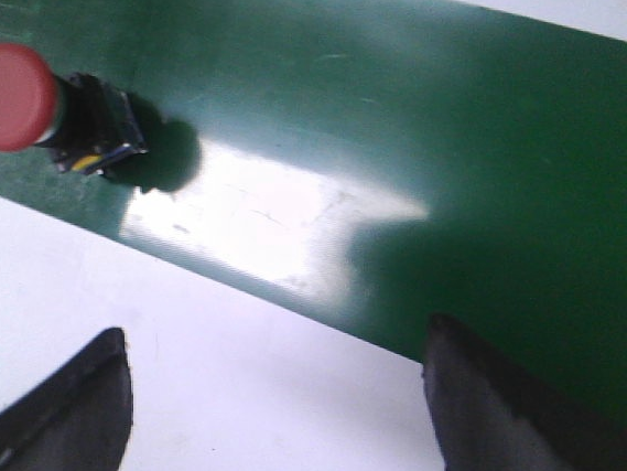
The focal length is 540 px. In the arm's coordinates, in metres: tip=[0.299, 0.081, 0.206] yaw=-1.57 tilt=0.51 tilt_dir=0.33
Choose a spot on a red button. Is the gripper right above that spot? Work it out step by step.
Red button: pixel (8, 95)
Where the gripper would land: (333, 319)
Offset right in the picture ≈ -0.092 m
Offset up in the picture ≈ 0.078 m
Picture right, in the arm's axes = (cos(yaw), sin(yaw)) = (cos(-1.57), sin(-1.57)) = (0.001, -1.000)
Picture up, in the arm's axes = (-sin(yaw), cos(yaw)) = (1.000, 0.001)
Move = offset right * picture right + offset up * picture up = -0.092 * (0.001, -1.000) + 0.078 * (1.000, 0.001) = (0.078, 0.092) m
Goal = tip + move = (0.299, 0.081) + (0.078, 0.092) = (0.377, 0.173) m
Distance to move = sqrt(0.078^2 + 0.092^2) = 0.121 m
Lined up (within 0.02 m)? 0.121 >= 0.02, so no
